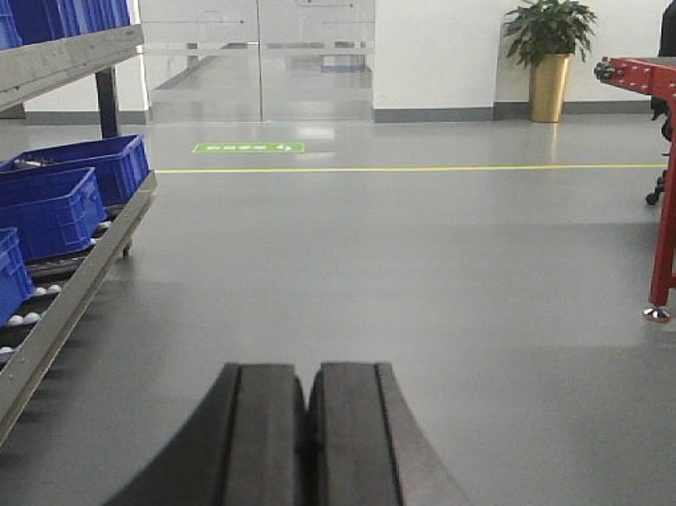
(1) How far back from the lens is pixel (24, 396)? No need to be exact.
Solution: 123 cm
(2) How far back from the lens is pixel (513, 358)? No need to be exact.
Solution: 193 cm
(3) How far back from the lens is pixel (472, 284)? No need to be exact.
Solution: 239 cm
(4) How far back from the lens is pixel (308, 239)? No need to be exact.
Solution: 278 cm
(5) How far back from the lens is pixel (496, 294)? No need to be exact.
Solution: 231 cm
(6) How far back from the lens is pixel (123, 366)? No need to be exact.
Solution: 186 cm
